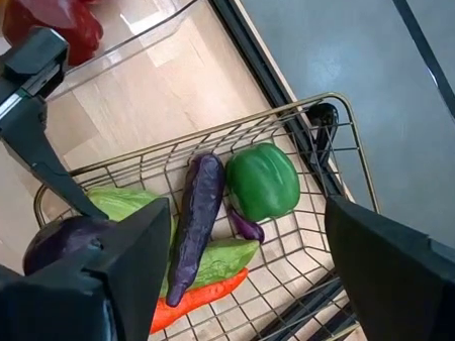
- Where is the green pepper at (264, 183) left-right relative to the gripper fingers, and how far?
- Right 4.2 cm
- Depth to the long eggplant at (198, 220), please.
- 34.1 cm
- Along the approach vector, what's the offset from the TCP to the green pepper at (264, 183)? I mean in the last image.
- 21.4 cm
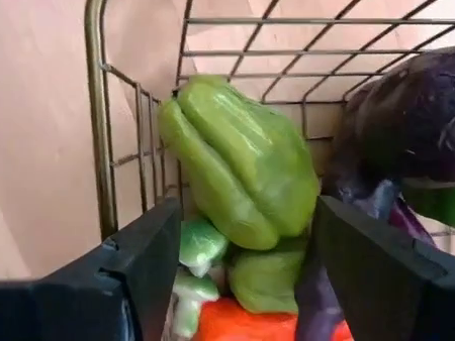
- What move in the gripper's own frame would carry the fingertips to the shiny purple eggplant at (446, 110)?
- Right 8.6 cm, up 2.7 cm, forward 3.8 cm
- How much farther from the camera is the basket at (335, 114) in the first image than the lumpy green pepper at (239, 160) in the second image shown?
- 24.7 cm
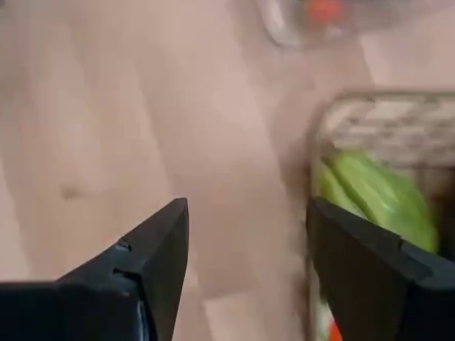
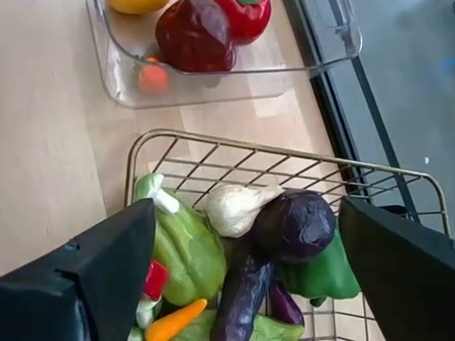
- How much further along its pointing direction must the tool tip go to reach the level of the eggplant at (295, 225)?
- 13.0 cm
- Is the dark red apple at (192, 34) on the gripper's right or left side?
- Left
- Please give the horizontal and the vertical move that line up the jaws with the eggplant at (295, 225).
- Right 5.5 cm, down 8.6 cm
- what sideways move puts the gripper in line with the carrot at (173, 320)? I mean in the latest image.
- Left 4.1 cm
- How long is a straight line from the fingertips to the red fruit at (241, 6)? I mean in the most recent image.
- 28.8 cm
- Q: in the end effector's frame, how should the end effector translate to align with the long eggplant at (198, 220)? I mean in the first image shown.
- Left 2.5 cm, down 12.4 cm
